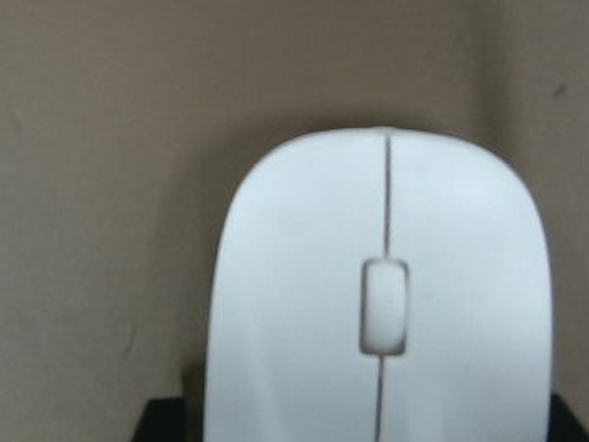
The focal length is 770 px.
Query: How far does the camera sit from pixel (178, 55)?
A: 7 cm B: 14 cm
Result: B
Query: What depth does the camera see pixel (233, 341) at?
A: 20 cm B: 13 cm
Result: B
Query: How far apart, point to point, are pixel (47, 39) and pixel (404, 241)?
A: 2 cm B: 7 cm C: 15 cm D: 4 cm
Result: B
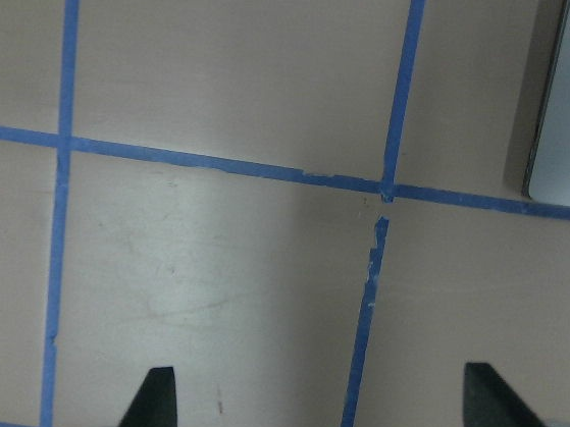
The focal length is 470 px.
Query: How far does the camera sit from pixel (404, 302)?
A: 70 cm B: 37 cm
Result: B
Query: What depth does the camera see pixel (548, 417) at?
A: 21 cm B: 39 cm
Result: B
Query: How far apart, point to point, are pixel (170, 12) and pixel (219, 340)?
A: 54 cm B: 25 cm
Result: B
